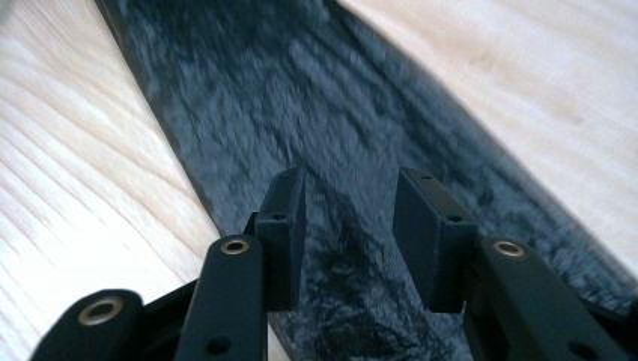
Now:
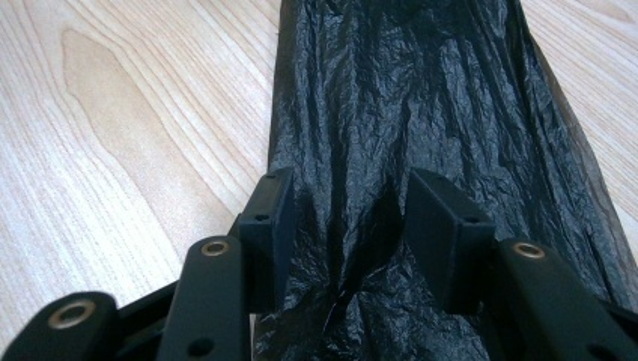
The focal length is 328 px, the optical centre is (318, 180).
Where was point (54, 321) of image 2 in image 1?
on the gripper
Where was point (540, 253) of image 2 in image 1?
on the gripper
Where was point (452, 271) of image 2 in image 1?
on the gripper
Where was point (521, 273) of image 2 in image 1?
on the gripper
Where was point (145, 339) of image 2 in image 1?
on the gripper
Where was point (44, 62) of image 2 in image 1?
out of view
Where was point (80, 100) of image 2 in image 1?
out of view
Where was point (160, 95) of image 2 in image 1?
out of view
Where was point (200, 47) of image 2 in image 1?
out of view
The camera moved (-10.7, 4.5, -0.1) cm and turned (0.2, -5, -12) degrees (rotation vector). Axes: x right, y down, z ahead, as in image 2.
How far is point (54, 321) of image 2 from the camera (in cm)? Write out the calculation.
In image 1: it moves with the camera, so can't triangulate
Depth by eye: about 5.0 cm
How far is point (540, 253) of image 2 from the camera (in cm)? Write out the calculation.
In image 1: it moves with the camera, so can't triangulate
Depth by eye: about 6.4 cm
